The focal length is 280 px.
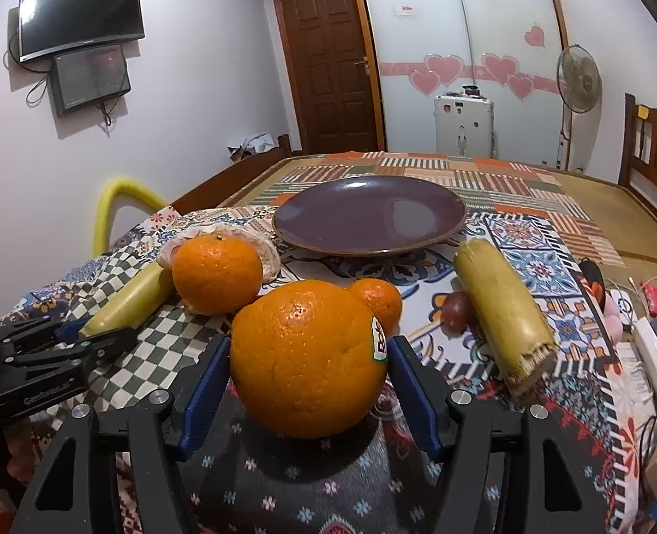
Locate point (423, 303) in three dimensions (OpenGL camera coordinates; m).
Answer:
(0.067, -0.025, -0.190)

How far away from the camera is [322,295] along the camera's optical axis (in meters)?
0.110

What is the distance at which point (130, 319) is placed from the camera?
183 mm

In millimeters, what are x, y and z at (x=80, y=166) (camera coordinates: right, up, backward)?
(-1073, 450, -834)

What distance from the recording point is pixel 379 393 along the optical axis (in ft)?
0.346

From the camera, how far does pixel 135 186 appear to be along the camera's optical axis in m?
1.127

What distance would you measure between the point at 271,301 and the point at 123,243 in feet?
2.259

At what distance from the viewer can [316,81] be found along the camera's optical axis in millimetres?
2356

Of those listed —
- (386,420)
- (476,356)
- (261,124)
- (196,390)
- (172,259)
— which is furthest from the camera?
(261,124)

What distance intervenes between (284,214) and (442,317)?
0.639 feet

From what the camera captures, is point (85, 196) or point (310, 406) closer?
point (310, 406)

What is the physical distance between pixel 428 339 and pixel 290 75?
2971mm

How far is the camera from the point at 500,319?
134mm

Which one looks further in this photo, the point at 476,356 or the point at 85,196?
the point at 85,196

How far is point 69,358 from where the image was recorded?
11.3 cm

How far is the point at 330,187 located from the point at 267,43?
2.778 meters

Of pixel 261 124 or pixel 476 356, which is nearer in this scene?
pixel 476 356

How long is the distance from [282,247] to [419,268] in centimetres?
13.5

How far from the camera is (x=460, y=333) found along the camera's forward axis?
0.536 ft

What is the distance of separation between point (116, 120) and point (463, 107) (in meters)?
1.879

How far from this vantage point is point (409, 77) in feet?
5.427

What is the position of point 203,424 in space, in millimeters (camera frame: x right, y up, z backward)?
(-39, -50, -74)

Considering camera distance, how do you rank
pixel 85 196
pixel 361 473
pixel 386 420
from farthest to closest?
pixel 85 196
pixel 386 420
pixel 361 473
